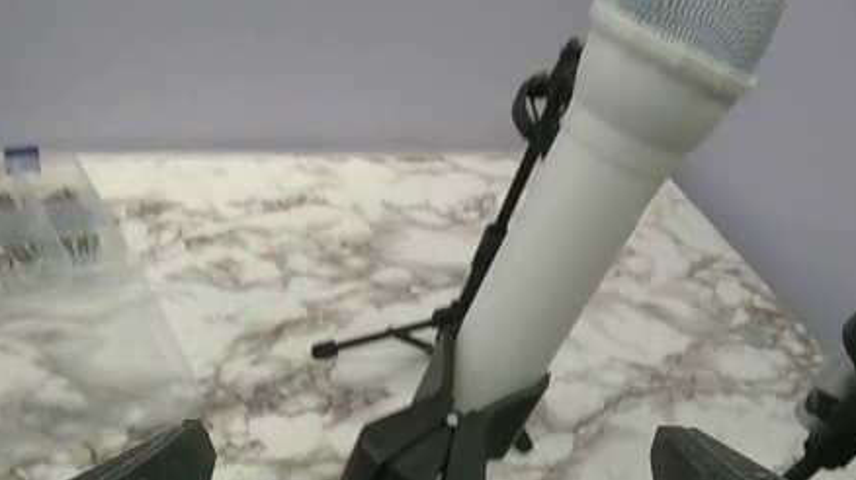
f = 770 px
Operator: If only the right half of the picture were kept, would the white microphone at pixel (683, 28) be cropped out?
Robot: no
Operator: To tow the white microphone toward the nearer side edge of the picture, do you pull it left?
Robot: no
